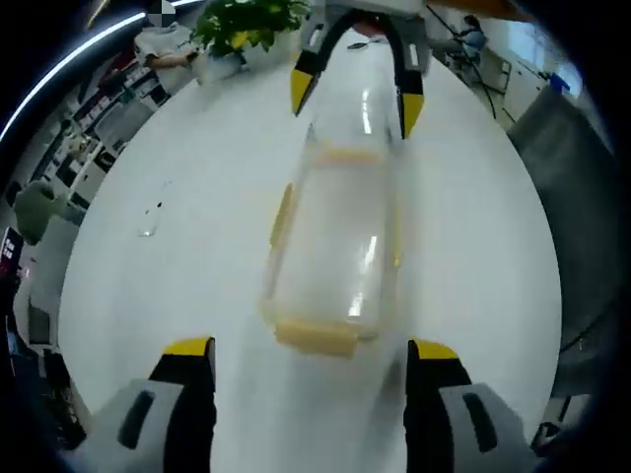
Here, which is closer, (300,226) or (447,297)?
(447,297)

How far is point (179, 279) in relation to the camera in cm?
20.0

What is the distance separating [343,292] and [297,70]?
20.3 cm

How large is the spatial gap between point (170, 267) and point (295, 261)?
0.161 meters

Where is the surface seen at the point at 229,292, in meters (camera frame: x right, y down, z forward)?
(-0.079, 0.045, 0.183)

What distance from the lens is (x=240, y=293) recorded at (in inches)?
7.13

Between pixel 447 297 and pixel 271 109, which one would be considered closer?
pixel 447 297

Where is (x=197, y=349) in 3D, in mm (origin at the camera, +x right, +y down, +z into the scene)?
(-57, 52, 82)

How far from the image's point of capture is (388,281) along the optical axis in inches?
6.36

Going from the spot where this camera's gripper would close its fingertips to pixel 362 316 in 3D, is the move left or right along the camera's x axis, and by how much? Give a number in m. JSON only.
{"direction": "right", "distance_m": 0.041}

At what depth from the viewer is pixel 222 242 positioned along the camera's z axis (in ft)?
0.683

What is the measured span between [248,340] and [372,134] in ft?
0.909

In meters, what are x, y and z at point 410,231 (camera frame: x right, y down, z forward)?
(0.090, -0.012, 0.177)

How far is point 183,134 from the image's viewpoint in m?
0.367

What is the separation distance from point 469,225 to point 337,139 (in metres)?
0.189

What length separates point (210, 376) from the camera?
0.243 ft

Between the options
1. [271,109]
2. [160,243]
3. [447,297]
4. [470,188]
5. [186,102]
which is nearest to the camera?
[447,297]

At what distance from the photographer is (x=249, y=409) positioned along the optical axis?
13.4 centimetres

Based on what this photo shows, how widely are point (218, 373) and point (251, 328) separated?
6.0 cm

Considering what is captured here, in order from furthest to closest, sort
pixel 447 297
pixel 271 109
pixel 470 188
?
pixel 271 109, pixel 470 188, pixel 447 297

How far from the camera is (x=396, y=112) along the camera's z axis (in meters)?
0.257

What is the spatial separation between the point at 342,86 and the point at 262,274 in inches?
15.03

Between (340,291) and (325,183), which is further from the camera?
(325,183)

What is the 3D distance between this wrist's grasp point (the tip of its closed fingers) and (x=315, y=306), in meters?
0.040

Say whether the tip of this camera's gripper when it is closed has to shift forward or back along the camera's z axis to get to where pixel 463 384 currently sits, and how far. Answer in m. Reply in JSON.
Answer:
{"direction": "back", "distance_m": 0.071}

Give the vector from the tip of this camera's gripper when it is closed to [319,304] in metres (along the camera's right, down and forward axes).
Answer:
(0.008, -0.002, 0.040)

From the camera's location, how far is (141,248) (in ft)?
0.780
